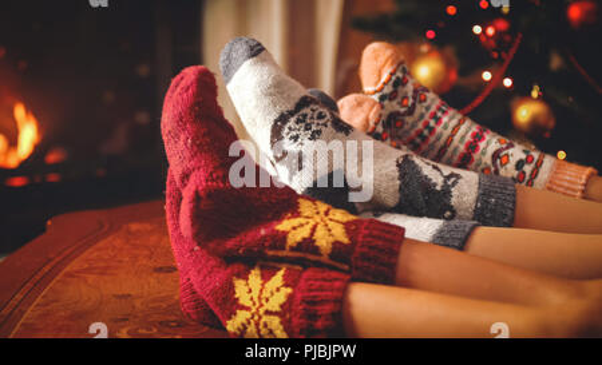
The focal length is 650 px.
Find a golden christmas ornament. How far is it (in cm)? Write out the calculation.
Pixel: (431, 66)
Edges: (399, 43), (454, 83)
Span in pixels = √((454 - 399)² + (83 - 43)²) = 68 px
True span ≈ 8.0 cm
Depth = focal length × true span / span in pixels = 650 × 8.0 / 68 = 76.5 cm
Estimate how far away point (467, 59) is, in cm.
84.5
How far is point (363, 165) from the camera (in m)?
0.482
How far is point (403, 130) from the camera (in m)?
0.616
